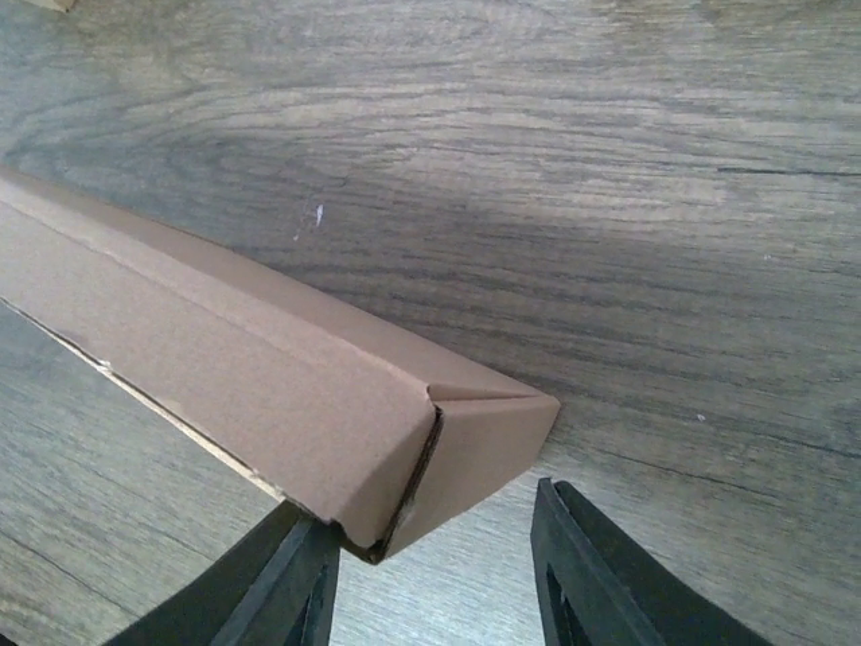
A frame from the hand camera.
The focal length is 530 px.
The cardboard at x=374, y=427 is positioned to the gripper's left.
